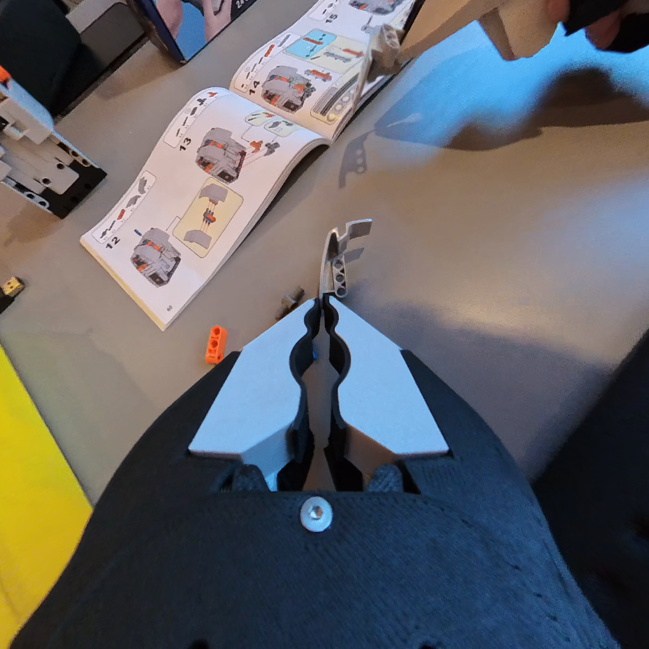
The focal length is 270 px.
[request] How far away does pixel (189,390) sit from the point where this was shot?
[reply] 8 cm.
[request] camera-to-pixel (14,225) minus camera-to-pixel (331,192)?
[reply] 6 cm.
[request] Which would the camera see as farther away: pixel (514,298) or pixel (576,100)?
[reply] Pixel (576,100).
[request] Find the depth of pixel (508,331).
[reply] 15 cm.
